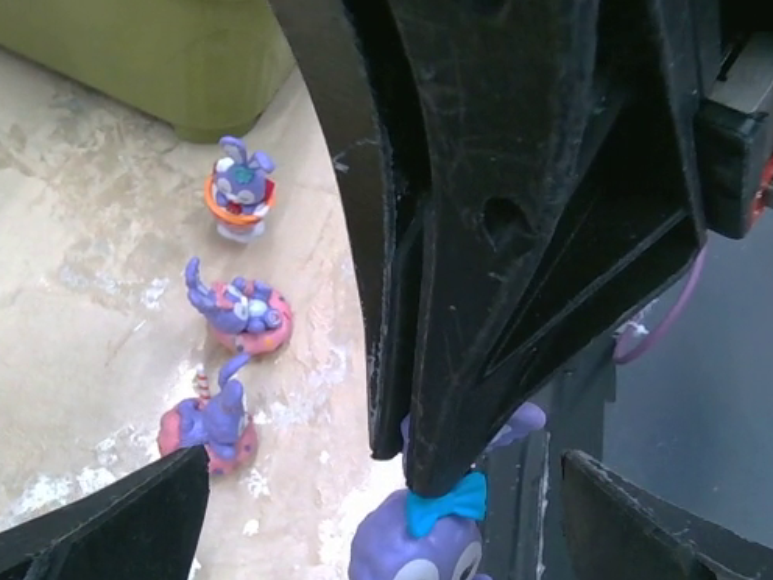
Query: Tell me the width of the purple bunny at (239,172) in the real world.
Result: 3.8 centimetres
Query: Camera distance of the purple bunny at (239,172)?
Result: 43.3 centimetres
